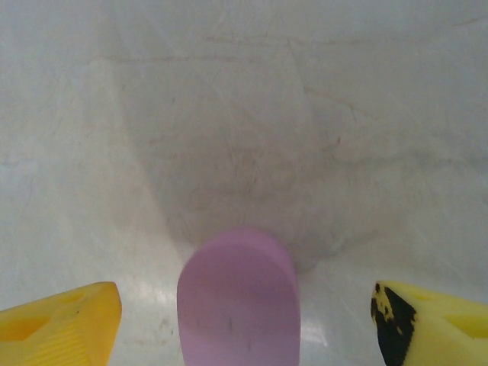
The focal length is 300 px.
Q: How far must the arm move sideways so the gripper is aligned with the pale purple charging case at (238, 301)?
A: 0.002m to the left
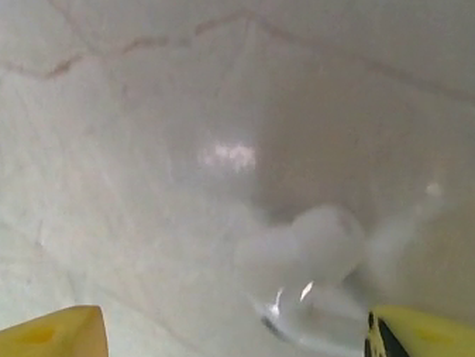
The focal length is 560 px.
Q: How far must the arm move sideways so the gripper is aligned with the white earbud at (315, 251)?
A: 0.015m to the right
